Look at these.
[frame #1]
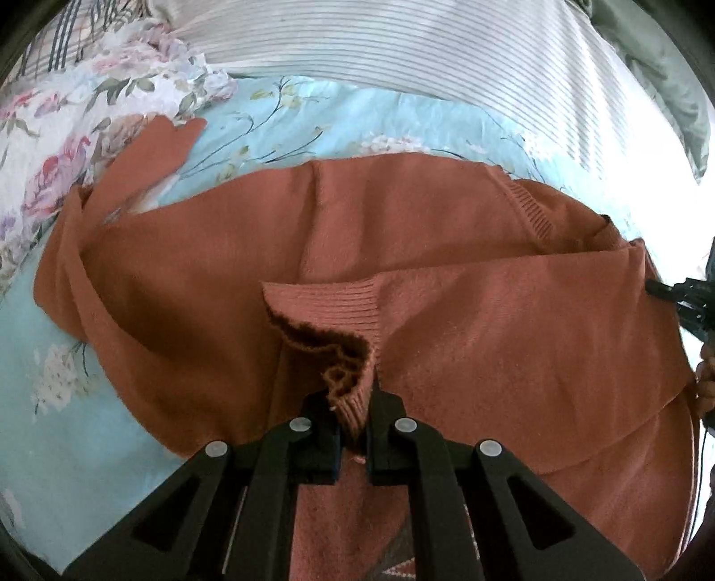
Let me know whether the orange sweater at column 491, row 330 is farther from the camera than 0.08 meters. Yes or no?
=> Yes
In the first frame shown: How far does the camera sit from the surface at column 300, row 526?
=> The surface at column 300, row 526 appears at a camera distance of 0.087 meters.
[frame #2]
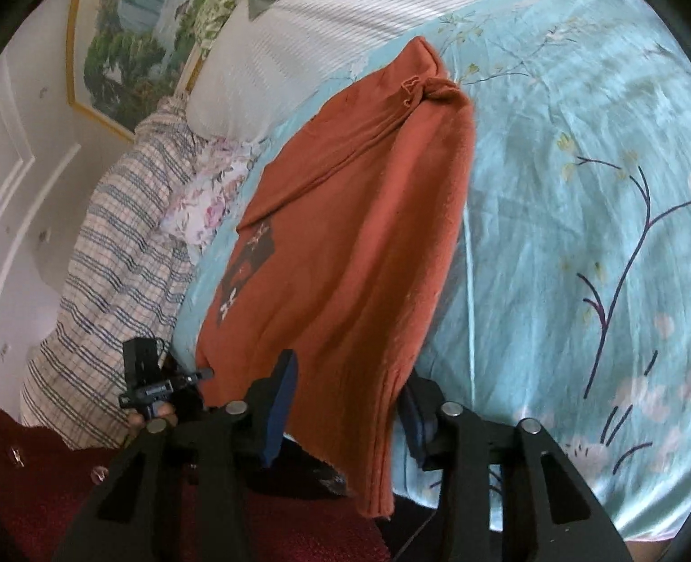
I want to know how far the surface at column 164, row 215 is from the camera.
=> Along the camera's viewing axis, the surface at column 164, row 215 is 0.759 meters out.
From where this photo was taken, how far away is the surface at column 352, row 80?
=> Looking through the camera, the surface at column 352, row 80 is about 0.521 meters away.
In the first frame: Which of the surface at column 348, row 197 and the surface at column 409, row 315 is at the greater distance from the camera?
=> For the surface at column 348, row 197 versus the surface at column 409, row 315, the deeper object is the surface at column 348, row 197.
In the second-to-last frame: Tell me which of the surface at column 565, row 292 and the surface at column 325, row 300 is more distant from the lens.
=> Given the surface at column 565, row 292 and the surface at column 325, row 300, the farther one from the lens is the surface at column 565, row 292.
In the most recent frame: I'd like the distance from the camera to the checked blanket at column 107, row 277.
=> The camera's distance to the checked blanket at column 107, row 277 comes out to 0.571 meters.
